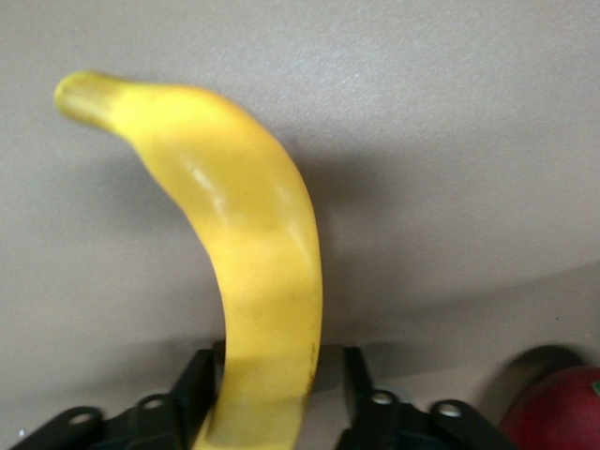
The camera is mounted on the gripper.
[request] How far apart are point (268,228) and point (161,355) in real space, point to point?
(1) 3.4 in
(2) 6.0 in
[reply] 1
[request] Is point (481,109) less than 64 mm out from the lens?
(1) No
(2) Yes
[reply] 1
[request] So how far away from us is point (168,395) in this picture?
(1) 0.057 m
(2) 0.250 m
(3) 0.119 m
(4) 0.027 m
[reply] 3
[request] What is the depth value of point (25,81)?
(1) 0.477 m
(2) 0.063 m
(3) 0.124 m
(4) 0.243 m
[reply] 3
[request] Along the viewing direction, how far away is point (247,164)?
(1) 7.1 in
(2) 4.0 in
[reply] 2
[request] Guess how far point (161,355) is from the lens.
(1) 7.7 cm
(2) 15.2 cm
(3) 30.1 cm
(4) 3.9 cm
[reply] 2
